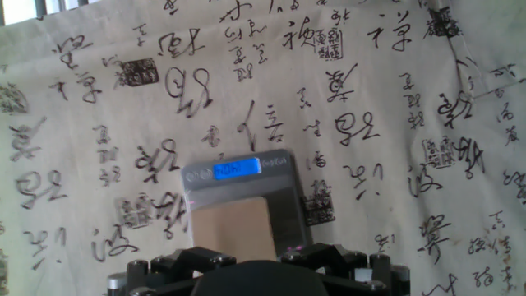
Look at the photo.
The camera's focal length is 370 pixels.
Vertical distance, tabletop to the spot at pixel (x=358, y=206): 0.0 cm
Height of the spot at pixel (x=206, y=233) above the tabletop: 7.1 cm
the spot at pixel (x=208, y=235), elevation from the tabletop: 7.1 cm
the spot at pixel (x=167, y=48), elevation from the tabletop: 2.7 cm
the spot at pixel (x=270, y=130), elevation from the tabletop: 0.0 cm
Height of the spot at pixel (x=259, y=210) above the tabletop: 7.0 cm
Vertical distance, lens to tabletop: 34.6 cm
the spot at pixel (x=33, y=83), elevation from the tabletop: 2.0 cm
